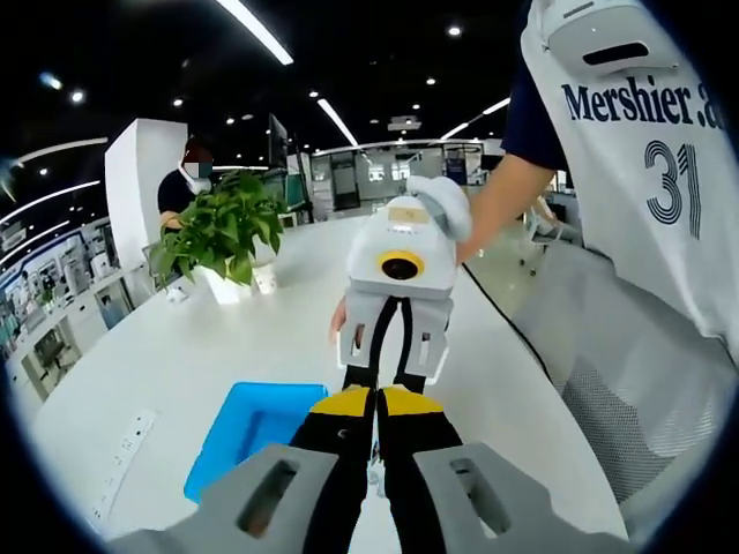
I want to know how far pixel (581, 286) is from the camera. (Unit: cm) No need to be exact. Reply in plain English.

The camera is 25 centimeters from pixel (581, 286).

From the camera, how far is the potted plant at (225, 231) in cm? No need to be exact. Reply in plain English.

About 43 centimeters.

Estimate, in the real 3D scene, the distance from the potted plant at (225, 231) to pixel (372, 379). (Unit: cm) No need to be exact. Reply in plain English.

Around 44 centimeters.

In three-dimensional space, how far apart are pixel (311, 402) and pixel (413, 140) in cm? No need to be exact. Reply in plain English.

My estimate is 578 centimeters.

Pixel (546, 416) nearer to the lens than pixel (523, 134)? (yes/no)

yes

